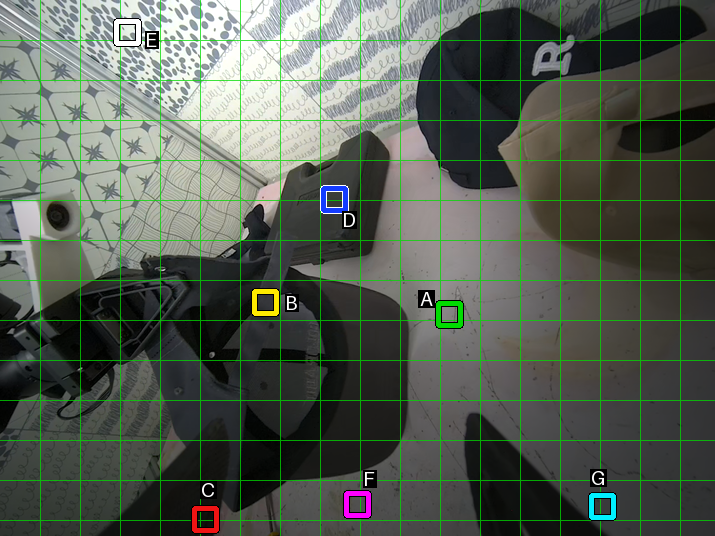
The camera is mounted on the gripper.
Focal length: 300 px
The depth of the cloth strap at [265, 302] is 8.9 inches.
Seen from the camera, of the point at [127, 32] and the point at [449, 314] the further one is the point at [127, 32].
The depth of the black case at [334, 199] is 18.4 inches.
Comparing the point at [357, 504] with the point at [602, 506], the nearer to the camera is the point at [602, 506].
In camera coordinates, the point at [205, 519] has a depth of 3.1 inches.
